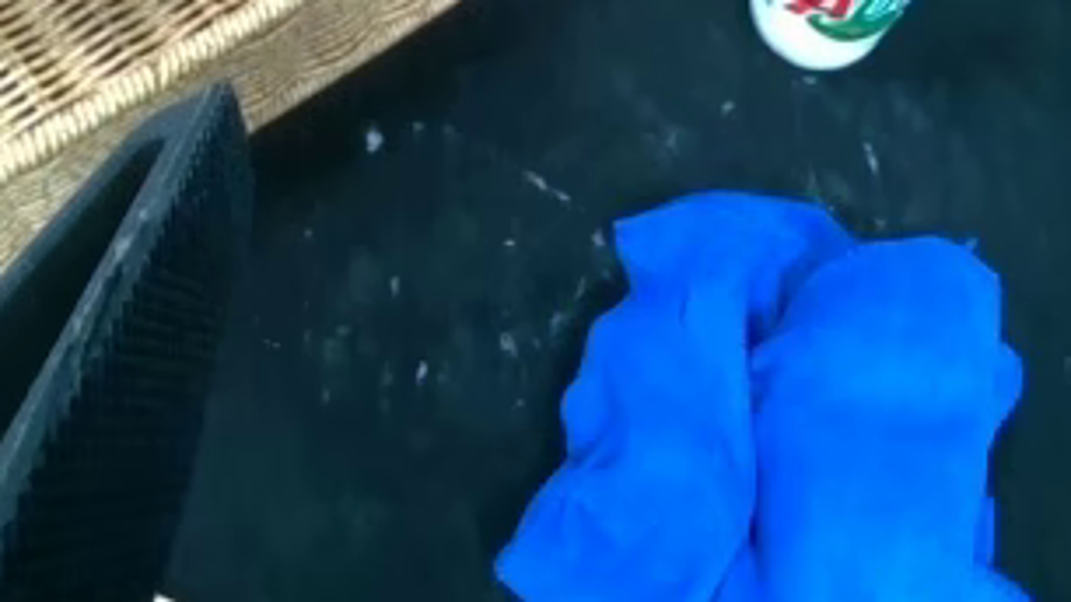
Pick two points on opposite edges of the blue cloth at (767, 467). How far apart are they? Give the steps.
True size: about 12.5 cm
Endpoints: (564, 417), (992, 524)
Size in pixels = sqrt((992 - 564)^2 + (524 - 417)^2) = 441 px
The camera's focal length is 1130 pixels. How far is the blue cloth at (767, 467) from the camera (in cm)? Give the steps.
Depth = focal length * true size / size in pixels = 1130 * 12.5 / 441 = 32.0 cm
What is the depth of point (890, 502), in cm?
30.4
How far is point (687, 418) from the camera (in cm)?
30.8
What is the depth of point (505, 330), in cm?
35.8
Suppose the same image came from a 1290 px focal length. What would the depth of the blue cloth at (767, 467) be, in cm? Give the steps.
Depth = focal length * true size / size in pixels = 1290 * 12.5 / 441 = 36.6 cm
